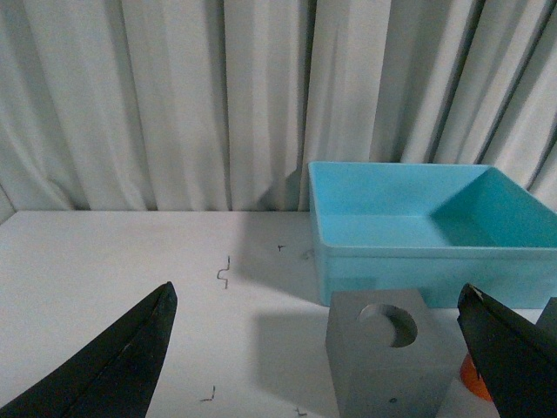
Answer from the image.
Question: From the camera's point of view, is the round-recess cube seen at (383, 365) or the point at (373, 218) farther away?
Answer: The point at (373, 218)

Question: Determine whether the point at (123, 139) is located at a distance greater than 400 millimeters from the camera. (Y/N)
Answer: Y

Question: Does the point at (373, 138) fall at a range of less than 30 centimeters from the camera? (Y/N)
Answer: N

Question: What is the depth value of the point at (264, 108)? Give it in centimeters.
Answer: 51.4 centimeters

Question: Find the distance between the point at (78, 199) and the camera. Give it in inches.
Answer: 24.2 inches

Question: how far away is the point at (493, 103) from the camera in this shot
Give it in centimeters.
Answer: 51.9 centimeters

